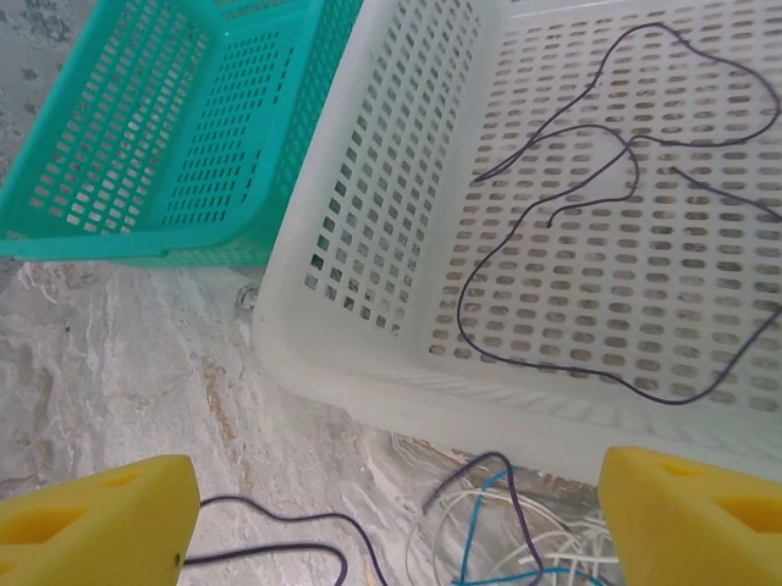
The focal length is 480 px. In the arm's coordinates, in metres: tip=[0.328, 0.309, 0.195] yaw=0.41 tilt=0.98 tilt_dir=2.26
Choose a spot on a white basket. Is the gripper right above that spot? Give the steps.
White basket: pixel (367, 220)
Where the gripper would land: (530, 511)
Error right in the picture ≈ -0.057 m
Error up in the picture ≈ 0.146 m
Picture right, in the arm's axes = (cos(yaw), sin(yaw)) = (cos(0.41), sin(0.41)) = (0.917, 0.399)
Picture up, in the arm's axes = (-sin(yaw), cos(yaw)) = (-0.399, 0.917)
Move = error right × picture right + error up × picture up = -0.057 × (0.917, 0.399) + 0.146 × (-0.399, 0.917) = (-0.111, 0.111) m
Goal = tip + move = (0.328, 0.309) + (-0.111, 0.111) = (0.217, 0.420) m
Length of the move = √((-0.111)² + 0.111²) = 0.157 m
Lined up (within 0.02 m)? 0.157 ≥ 0.02, so no
